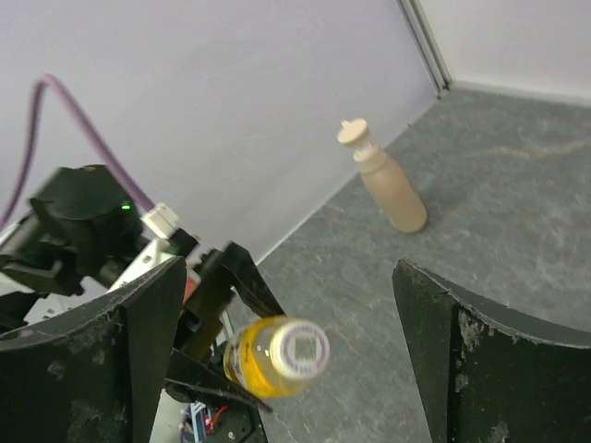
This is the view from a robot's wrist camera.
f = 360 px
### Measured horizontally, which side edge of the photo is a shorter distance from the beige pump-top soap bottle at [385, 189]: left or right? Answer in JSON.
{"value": "right"}

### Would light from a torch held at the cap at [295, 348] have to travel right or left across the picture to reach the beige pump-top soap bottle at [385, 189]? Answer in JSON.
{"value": "right"}

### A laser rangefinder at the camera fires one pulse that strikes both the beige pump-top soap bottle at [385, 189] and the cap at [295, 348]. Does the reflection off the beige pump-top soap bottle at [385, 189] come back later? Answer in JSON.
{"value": "yes"}

